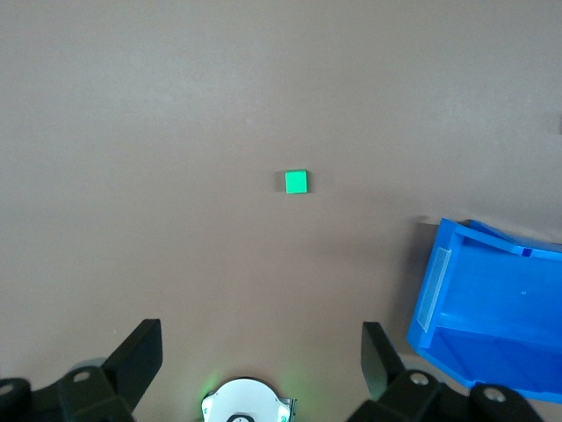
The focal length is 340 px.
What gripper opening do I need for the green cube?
4.0 centimetres
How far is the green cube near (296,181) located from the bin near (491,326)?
47.4 centimetres
